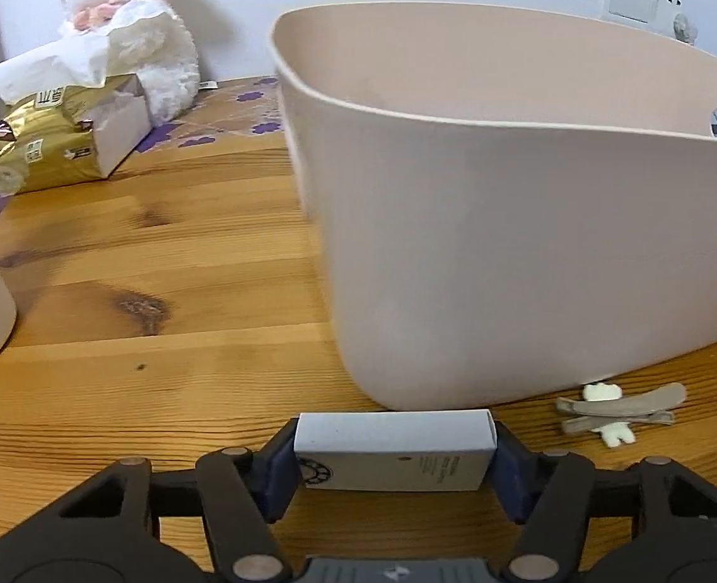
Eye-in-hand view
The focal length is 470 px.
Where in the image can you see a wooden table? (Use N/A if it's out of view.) <144, 361>
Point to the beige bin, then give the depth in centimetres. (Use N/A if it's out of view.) <554, 260>, 11.0cm
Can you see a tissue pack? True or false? True.
